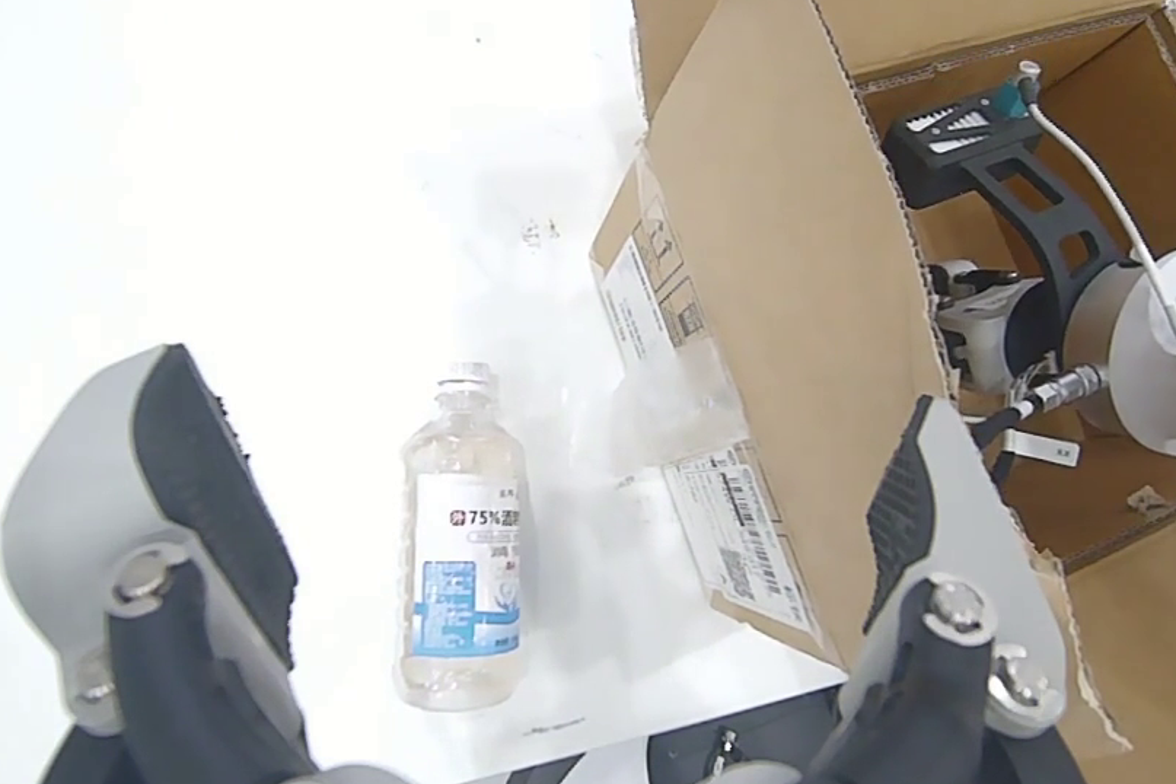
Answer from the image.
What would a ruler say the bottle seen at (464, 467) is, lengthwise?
0.188m.

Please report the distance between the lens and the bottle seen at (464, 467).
0.371m.

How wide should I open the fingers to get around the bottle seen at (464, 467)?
0.061m.

